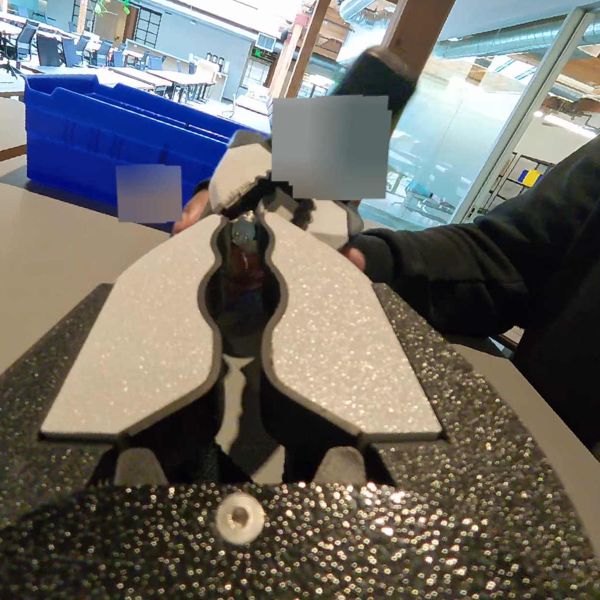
Ranking the spot at <509, 254> and the spot at <453, 86> by distance from the camera, which comes out farther? spot at <453, 86>
What's the length of the vector from the spot at <5, 364> to the spot at <447, 593>? Answer in centimetres. A rough figure will do. Digits only. 22
Tell me by how much the spot at <508, 71> is farther from the camera than the spot at <503, 453>. Answer in centimetres. A rough figure will do. Digits only. 313
how far is the spot at <509, 254> from the spot at <508, 71> in real life
Answer in centimetres. A rough figure will do. Digits only. 360
Tell me if the spot at <447, 593> is nearer to the camera than 2.1 cm. no
